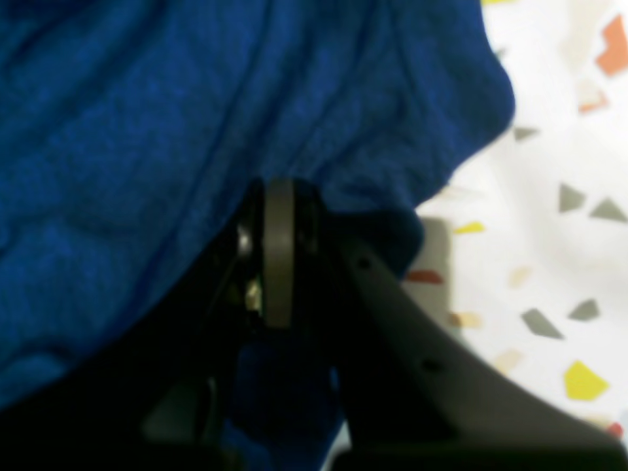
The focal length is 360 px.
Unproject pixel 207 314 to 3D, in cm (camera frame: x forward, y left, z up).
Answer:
(6.6, 2.0, -1.5)

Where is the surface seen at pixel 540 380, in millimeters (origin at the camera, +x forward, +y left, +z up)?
(111, -67, -43)

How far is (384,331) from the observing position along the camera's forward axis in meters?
0.064

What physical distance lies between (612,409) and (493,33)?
4.39 inches

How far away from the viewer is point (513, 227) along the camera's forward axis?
0.105 m

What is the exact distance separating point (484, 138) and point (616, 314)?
0.061m

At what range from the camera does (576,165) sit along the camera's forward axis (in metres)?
0.100

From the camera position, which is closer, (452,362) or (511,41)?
(452,362)

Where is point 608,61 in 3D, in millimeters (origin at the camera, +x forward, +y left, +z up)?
(95, -74, 44)

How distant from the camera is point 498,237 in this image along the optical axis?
106mm

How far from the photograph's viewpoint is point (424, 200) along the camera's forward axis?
10.2 cm

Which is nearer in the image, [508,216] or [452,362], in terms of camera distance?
[452,362]

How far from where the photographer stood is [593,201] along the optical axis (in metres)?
0.101

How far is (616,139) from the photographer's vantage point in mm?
98

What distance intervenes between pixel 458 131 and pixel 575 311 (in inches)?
2.40

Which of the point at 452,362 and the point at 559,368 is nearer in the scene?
the point at 452,362

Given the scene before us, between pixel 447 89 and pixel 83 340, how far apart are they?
158mm

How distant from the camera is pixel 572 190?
101 millimetres

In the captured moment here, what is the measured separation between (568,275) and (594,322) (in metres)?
0.016

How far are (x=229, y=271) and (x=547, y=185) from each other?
0.287 ft

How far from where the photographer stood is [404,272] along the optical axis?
10.7 centimetres
